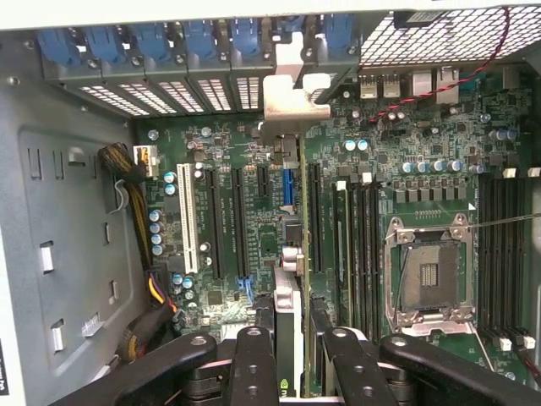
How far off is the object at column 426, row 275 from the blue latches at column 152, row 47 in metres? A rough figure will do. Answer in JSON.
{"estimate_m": 0.26}
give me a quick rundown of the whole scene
It's a view down into an open computer case with a green motherboard inside. Black gripper fingers come in from the bottom, and a card stands upright near the middle of the board. There's a row of blue latches along the top and a bundle of cables down the left side.
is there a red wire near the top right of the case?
Yes, a thin red wire runs across the top right.
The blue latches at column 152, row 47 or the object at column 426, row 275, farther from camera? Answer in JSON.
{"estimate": "object at column 426, row 275"}
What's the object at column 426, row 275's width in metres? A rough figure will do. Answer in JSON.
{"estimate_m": 0.07}
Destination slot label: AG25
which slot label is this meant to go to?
It's meant to go to slot AG25.
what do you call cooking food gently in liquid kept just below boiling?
Simmering
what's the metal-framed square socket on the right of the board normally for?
It holds the processor and connects it to the motherboard.
